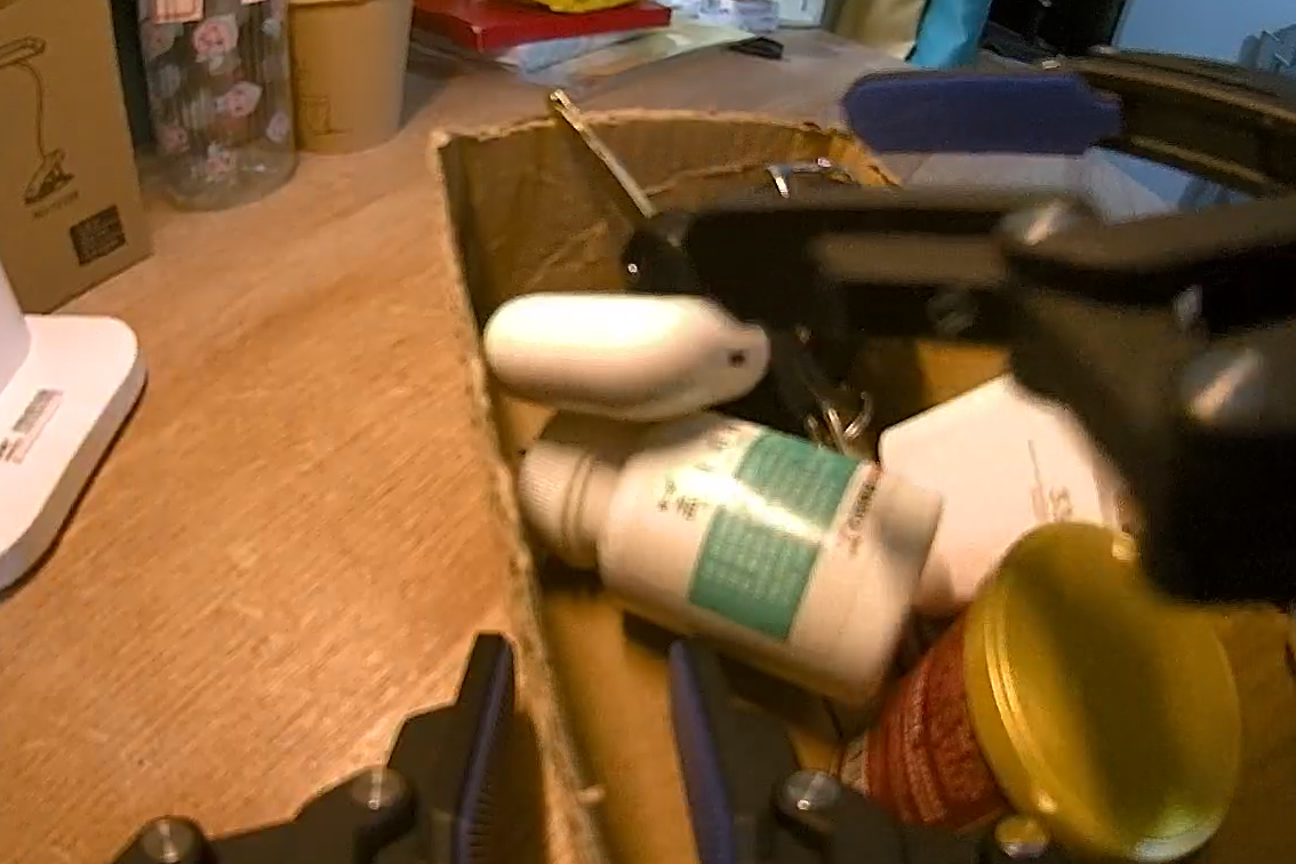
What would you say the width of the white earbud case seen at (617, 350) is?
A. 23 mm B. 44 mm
A.
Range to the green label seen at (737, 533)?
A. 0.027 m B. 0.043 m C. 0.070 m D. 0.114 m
D.
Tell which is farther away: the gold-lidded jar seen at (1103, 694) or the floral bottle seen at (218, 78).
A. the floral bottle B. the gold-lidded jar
A.
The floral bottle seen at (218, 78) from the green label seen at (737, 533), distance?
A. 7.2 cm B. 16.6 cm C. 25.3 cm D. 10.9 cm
C.
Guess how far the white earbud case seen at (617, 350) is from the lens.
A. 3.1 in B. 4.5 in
B.
